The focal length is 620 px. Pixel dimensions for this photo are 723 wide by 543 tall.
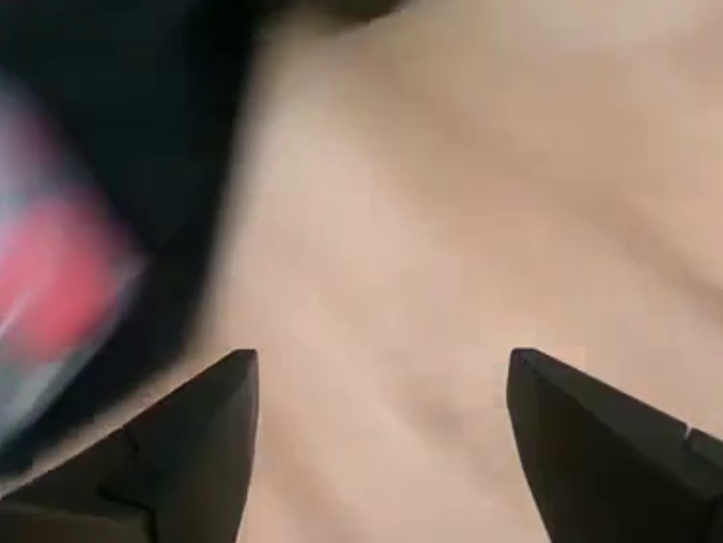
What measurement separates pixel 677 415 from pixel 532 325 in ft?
0.160

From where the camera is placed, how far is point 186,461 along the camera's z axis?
2.58 inches

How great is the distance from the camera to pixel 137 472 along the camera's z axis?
0.062 m

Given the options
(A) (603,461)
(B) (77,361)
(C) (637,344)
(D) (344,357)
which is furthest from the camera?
(B) (77,361)

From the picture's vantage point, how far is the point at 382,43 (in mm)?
247

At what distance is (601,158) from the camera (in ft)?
0.681

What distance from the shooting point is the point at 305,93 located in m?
0.256

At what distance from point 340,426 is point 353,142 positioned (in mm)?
107

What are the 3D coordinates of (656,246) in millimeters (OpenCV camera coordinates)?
(91, -8, 196)

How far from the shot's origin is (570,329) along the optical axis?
201 millimetres

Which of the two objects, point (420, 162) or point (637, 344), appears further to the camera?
point (420, 162)

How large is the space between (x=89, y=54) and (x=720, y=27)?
261 mm

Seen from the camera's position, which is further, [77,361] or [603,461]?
[77,361]

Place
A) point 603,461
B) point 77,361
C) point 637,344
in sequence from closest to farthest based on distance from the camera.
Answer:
1. point 603,461
2. point 637,344
3. point 77,361

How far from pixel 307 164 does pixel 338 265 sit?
4.5 cm

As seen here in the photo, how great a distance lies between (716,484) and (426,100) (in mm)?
191

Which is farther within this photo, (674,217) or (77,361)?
(77,361)

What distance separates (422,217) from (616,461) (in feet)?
0.512

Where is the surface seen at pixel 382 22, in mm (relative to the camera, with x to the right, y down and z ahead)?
(8, -99, 248)

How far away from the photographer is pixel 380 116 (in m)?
0.241

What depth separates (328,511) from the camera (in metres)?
0.217

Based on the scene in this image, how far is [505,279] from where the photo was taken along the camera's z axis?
0.211m

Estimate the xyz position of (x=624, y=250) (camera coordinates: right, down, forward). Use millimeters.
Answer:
(83, -7, 200)
